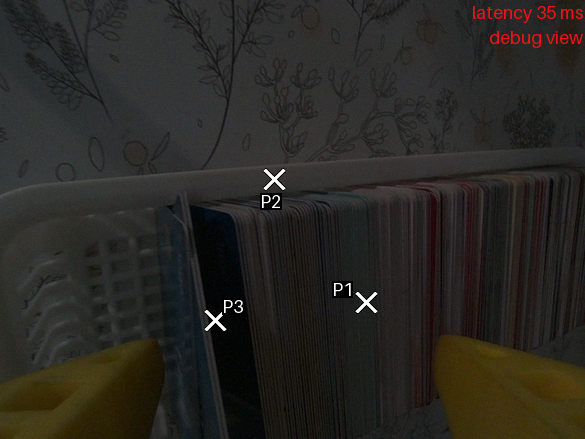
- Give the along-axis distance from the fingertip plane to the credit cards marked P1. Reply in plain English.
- It's 0.8 inches.
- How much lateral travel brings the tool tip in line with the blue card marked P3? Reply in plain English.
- 0.9 inches left, more or less.
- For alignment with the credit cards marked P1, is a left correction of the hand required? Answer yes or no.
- No.
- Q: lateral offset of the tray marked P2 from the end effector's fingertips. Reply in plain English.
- Best guess: 0.3 inches left.
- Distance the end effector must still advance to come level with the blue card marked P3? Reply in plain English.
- Estimated 0.3 inches.
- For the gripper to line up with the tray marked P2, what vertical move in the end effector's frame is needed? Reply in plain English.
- Approximately 1.5 inches up.
